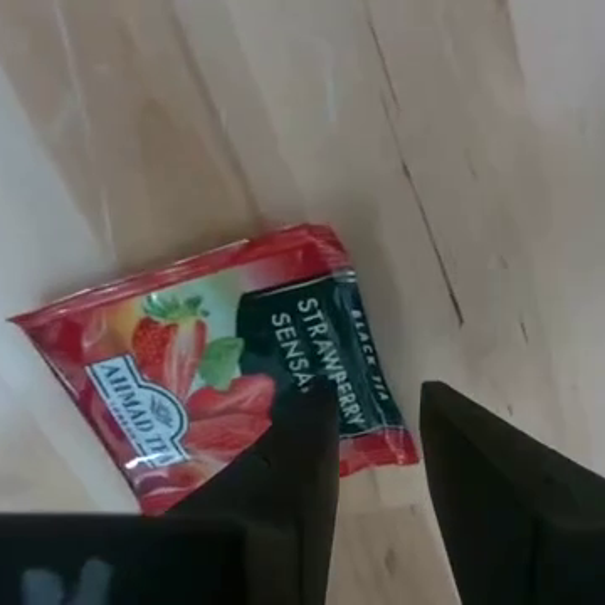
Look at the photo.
Operator check: the red strawberry tea packet at column 194, row 345 left or right of TCP? -> left
